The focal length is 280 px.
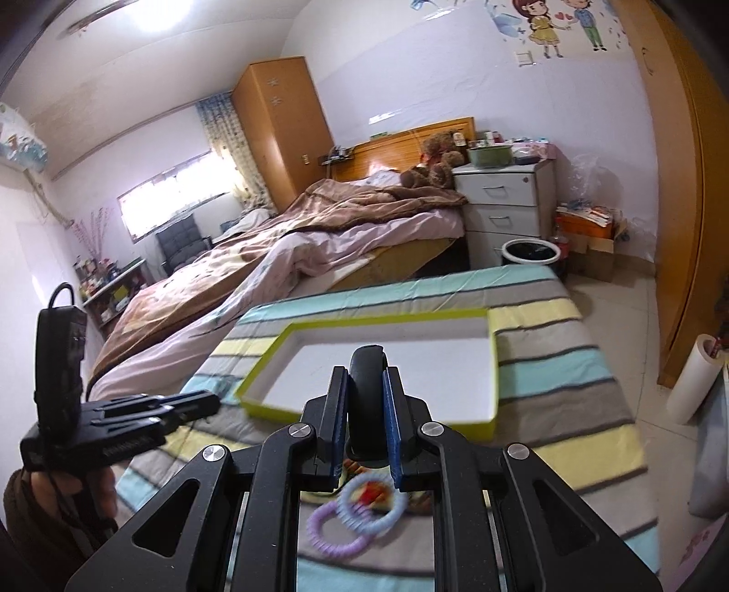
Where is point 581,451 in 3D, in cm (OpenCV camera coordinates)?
(17.6, 11.8, 15.0)

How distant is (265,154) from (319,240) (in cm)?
196.4

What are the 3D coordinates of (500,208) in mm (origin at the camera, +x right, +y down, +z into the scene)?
(600, -422, 1057)

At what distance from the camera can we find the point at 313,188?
2191mm

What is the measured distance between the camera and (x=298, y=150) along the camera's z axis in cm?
217.9

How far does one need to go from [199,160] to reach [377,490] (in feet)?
10.600

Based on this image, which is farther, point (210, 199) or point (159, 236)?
point (210, 199)

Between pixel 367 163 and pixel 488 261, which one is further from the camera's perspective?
pixel 367 163

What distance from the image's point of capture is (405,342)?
343 millimetres

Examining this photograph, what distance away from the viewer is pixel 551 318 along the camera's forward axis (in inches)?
11.42

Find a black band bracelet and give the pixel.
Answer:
(368, 391)

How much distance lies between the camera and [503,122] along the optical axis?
1181mm

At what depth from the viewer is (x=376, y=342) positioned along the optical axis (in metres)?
0.363

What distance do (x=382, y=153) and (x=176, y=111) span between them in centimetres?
232.4

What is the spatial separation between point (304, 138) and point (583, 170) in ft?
7.212

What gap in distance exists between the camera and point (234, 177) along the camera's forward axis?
8.296 ft

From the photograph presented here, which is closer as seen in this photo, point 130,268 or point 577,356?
point 577,356

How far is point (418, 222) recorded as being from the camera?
1.077 metres
